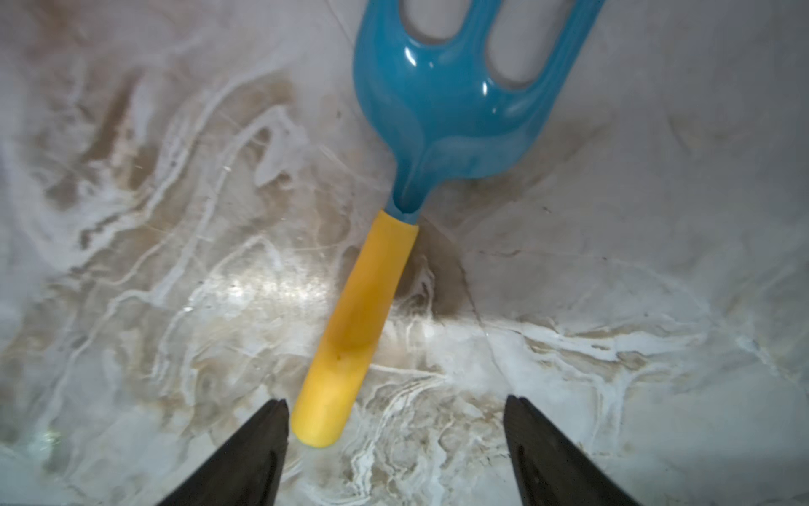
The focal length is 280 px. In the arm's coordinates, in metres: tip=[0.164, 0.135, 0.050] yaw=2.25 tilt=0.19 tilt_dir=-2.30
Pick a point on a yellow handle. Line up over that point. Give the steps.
Yellow handle: pixel (354, 334)
Going straight down, the gripper lands at: (402, 339)
Error right in the image ≈ -0.018 m
Error up in the image ≈ 0.016 m
Image right, in the arm's axes = (cos(yaw), sin(yaw)) = (cos(2.25), sin(2.25)) = (-0.628, 0.778)
Image up, in the arm's axes = (-sin(yaw), cos(yaw)) = (-0.778, -0.628)
Move = error right × image right + error up × image up = -0.018 × (-0.628, 0.778) + 0.016 × (-0.778, -0.628) = (-0.001, -0.024) m
Goal = tip + move = (0.164, 0.135) + (-0.001, -0.024) = (0.163, 0.111) m
Distance to move = √((-0.001)² + (-0.024)²) = 0.024 m
Already lined up (within 0.02 m)? 0.024 ≥ 0.02, so no
